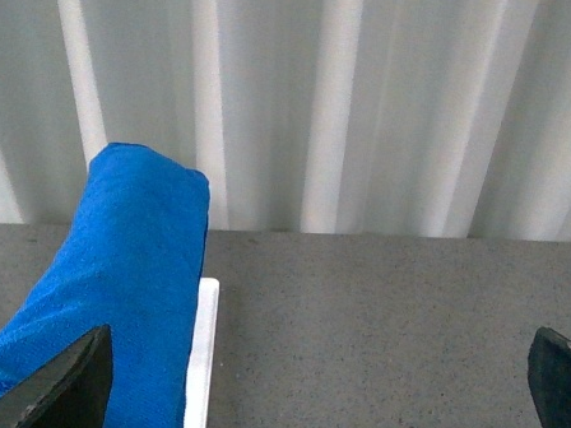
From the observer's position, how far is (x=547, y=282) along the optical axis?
0.630m

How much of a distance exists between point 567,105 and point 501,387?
0.365m

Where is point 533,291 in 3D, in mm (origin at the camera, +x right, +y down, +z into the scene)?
(296, 92, 611)

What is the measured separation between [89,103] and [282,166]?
0.816ft

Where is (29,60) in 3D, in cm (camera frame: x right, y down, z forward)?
(-30.4, -18.2, 60.1)

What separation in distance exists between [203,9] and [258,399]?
0.397 m

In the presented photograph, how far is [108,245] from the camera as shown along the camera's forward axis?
343mm

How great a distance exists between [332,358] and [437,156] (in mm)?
316

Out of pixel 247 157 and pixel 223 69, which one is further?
pixel 247 157

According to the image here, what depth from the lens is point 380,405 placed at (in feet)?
1.446

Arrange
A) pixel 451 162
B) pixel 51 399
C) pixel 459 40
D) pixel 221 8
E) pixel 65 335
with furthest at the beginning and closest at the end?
pixel 451 162 > pixel 459 40 > pixel 221 8 > pixel 65 335 > pixel 51 399

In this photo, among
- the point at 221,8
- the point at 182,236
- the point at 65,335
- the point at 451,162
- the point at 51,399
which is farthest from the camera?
the point at 451,162

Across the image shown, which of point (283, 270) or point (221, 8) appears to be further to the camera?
point (283, 270)

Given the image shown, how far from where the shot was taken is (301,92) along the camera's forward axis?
0.623 meters

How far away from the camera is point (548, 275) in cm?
64.2

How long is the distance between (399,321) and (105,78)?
0.426 meters

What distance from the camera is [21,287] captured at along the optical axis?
556 millimetres

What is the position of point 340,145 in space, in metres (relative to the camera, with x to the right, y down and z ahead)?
(0.067, -0.082, 0.626)

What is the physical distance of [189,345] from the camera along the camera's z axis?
1.050 feet

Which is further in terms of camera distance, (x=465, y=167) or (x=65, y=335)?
(x=465, y=167)

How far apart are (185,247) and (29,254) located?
1.095 feet

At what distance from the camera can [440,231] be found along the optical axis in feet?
2.295

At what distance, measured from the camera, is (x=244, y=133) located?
24.54 inches
